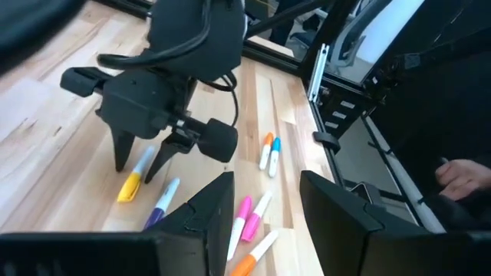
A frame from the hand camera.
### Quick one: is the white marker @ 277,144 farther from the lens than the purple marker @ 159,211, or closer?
Farther

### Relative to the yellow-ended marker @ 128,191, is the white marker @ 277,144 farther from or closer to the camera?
Farther

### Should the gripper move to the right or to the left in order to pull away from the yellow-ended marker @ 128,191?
Right

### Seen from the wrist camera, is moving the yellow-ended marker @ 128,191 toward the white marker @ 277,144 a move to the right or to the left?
Right

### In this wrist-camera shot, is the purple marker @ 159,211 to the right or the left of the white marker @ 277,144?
Left

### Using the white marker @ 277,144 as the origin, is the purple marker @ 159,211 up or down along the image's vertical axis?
Down

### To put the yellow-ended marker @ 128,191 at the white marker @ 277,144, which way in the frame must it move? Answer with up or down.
Up

